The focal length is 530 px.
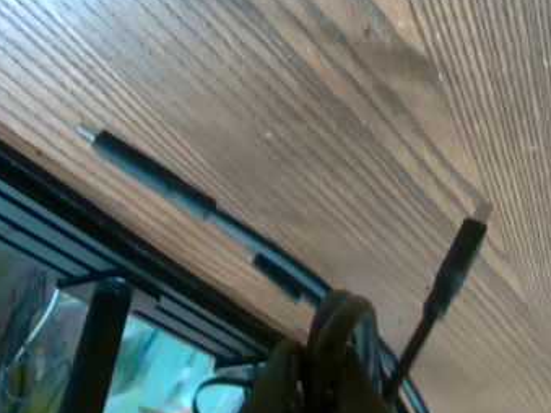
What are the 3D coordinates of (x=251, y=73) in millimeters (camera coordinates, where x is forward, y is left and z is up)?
(217, 10, 55)

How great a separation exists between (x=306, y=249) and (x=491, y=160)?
0.133 metres

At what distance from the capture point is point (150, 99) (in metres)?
0.236

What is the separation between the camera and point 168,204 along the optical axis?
0.306 m

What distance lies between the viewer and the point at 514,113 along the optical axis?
0.729ft

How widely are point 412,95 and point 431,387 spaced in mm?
453

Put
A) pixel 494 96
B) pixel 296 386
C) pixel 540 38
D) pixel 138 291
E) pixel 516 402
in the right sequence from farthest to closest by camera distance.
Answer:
pixel 516 402 → pixel 138 291 → pixel 494 96 → pixel 540 38 → pixel 296 386

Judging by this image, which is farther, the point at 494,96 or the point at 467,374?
the point at 467,374

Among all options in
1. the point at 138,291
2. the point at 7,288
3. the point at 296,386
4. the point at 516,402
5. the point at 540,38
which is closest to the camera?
the point at 296,386

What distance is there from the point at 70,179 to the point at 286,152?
120 mm

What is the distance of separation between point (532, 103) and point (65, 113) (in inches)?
8.19

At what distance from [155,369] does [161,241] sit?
3.733ft

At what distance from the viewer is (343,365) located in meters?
0.081

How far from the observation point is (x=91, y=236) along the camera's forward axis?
0.310m

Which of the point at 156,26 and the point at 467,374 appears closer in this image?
the point at 156,26

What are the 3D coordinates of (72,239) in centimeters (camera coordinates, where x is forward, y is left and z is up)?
(31.1, 11.4, -1.8)

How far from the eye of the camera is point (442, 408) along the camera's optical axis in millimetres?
652

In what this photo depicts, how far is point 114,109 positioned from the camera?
0.797 feet

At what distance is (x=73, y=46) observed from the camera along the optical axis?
21.4 cm

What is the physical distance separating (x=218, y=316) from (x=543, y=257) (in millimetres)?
230

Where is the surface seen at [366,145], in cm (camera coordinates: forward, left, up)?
(24.9, -4.4, 2.9)

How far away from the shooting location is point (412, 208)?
0.291 m

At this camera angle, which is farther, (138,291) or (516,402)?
(516,402)
